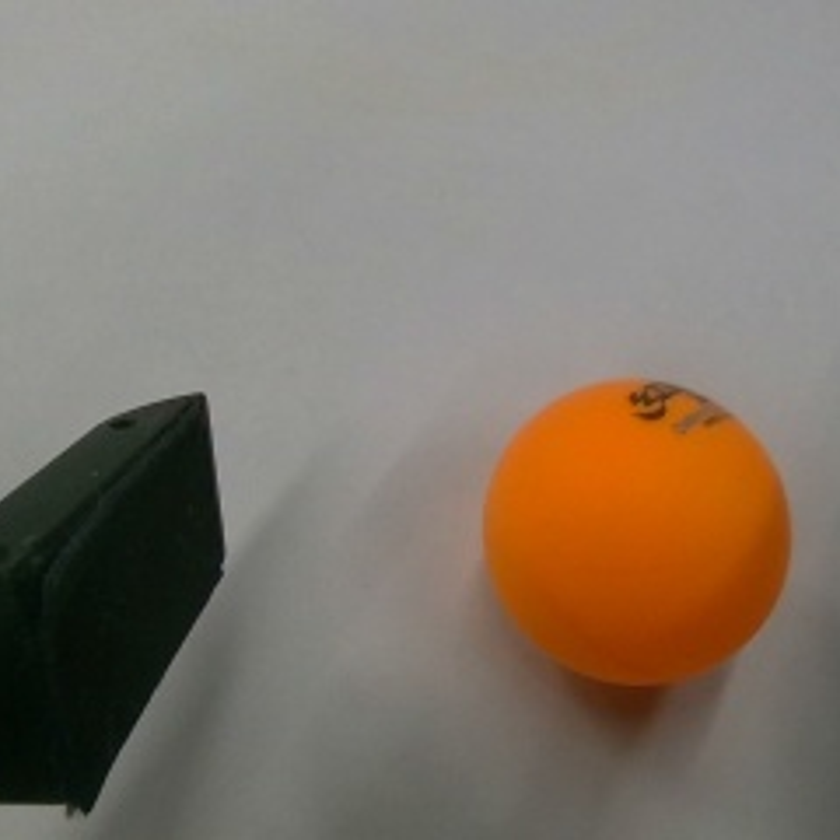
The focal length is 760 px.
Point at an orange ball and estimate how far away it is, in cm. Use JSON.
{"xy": [642, 526], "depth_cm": 8.7}
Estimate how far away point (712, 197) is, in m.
0.162
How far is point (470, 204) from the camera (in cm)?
15.4
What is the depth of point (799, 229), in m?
0.161
